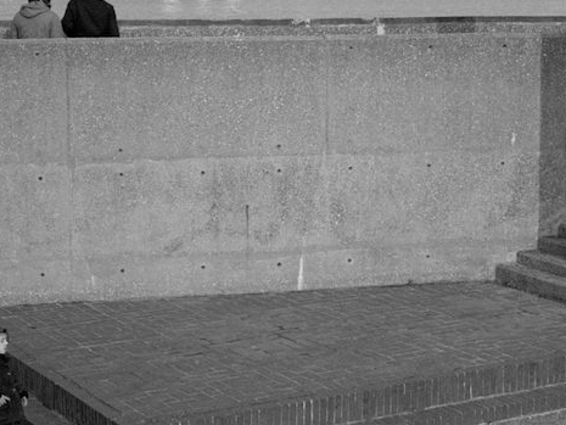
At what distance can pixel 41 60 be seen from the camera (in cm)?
1098

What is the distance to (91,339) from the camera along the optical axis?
1008cm

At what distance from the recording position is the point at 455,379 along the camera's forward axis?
29.0ft

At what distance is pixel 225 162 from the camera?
11.5m

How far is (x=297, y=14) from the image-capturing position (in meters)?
26.0

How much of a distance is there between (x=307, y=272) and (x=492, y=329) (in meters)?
2.10

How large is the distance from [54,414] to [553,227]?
5.25 m

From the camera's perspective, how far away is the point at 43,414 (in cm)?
878

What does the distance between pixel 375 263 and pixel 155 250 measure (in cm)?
187

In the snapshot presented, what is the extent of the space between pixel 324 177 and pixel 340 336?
202 cm

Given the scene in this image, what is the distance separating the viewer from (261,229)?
38.2ft

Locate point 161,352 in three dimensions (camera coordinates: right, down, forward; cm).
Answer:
(-81, 94, 967)

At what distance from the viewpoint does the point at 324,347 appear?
9750 mm

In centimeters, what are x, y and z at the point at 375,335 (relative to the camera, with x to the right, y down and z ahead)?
(66, 88, 1008)

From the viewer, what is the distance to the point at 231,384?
8.80 metres

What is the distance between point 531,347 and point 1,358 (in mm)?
3625

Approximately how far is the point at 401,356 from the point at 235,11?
16.3 metres

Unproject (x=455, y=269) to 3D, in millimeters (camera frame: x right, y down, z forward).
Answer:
(1493, 496, 12093)

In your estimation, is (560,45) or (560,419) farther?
(560,45)
